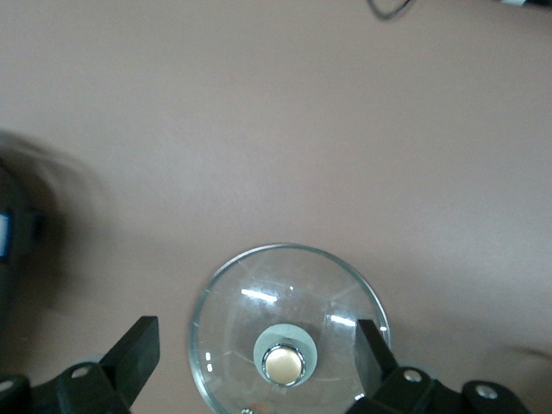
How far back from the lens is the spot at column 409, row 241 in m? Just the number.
0.395
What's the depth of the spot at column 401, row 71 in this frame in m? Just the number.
0.401
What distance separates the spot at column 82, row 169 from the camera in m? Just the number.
0.431
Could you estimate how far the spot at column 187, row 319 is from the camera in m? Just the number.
0.414
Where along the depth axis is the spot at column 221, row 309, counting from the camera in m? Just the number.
0.410
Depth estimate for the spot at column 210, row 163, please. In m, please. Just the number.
0.417
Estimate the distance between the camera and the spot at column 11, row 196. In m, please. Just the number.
0.376
